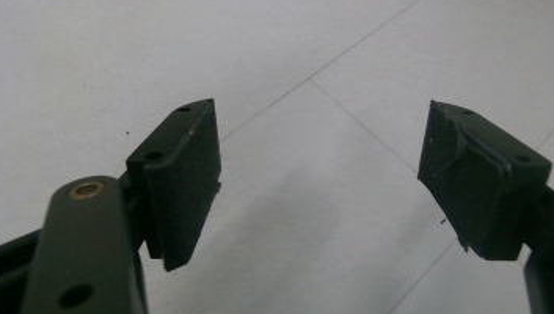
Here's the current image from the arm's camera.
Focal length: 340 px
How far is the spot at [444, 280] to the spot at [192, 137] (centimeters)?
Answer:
9.8 centimeters
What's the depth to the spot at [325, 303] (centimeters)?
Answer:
11.6 centimeters
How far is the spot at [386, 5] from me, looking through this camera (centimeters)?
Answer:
18.0 centimeters
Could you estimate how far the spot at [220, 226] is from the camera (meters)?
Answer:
0.131 meters
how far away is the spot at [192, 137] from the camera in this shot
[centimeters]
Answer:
8.8 centimeters
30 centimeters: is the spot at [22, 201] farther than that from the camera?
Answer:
no
